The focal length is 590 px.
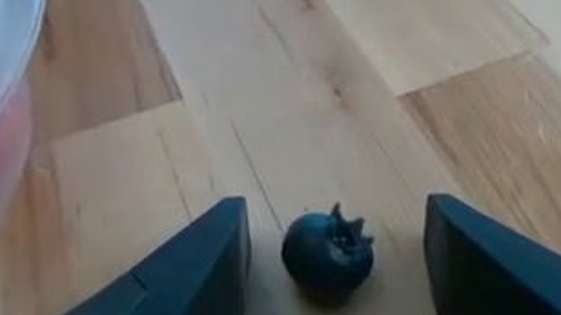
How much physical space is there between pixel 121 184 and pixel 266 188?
2.9 centimetres

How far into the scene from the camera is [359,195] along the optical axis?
0.382ft

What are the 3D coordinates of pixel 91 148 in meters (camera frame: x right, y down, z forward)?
(-0.039, -0.002, 0.124)

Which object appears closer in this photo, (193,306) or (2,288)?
(193,306)

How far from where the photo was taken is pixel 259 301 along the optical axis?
0.105 meters

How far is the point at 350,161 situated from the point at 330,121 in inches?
0.43

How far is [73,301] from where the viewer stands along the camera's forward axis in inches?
4.14

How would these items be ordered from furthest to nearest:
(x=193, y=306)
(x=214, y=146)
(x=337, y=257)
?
(x=214, y=146) > (x=337, y=257) > (x=193, y=306)

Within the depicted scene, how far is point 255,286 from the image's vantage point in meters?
0.107

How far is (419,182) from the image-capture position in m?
0.118

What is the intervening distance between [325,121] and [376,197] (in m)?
0.021

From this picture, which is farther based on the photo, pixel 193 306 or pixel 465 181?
pixel 465 181

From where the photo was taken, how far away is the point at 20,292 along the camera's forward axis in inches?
4.18

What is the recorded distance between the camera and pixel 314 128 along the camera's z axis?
4.96 inches

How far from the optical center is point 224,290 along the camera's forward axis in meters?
0.087

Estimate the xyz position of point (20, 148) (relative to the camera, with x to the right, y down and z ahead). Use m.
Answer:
(-0.053, -0.002, 0.122)

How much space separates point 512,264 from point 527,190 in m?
0.044
